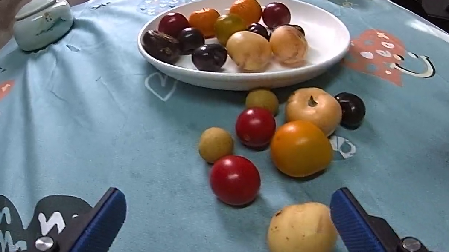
Between the red tomato seen at (235, 176) and the dark wrinkled fruit seen at (164, 48), the greater distance from the camera belongs to the dark wrinkled fruit.
The red tomato seen at (235, 176) is roughly 3.1 cm across.
Going straight from the big dark fruit seen at (209, 57) to the red tomato seen at (235, 176) covers 13.6 cm.
